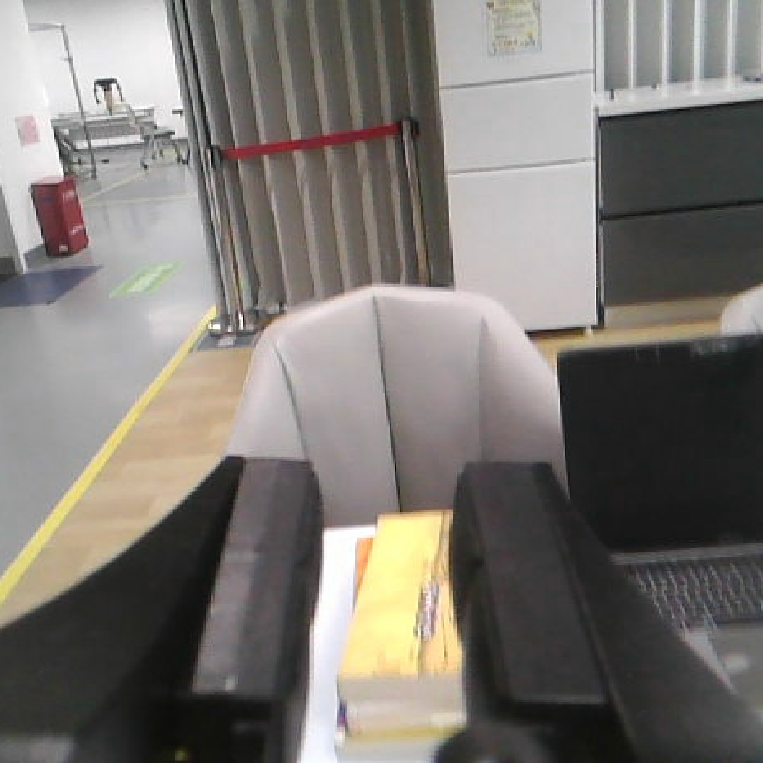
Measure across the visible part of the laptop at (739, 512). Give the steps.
Real size ≈ 30.3 cm
Edges: (724, 337), (756, 703)
Size in pixels = √((756 − 724)² + (703 − 337)²) = 367 px
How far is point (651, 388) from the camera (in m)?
0.748
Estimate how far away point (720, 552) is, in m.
0.764
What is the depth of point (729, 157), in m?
3.240
